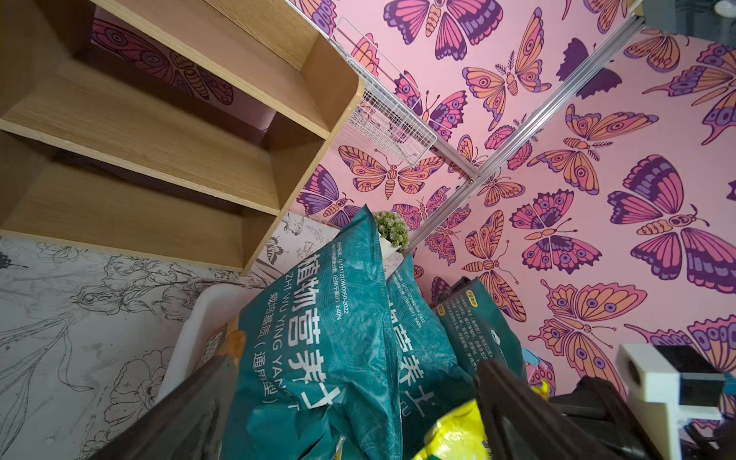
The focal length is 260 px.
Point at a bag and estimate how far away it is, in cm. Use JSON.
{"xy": [315, 401], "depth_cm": 21.4}
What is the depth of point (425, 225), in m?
1.06
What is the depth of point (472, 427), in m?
0.25
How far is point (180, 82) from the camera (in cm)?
52.6
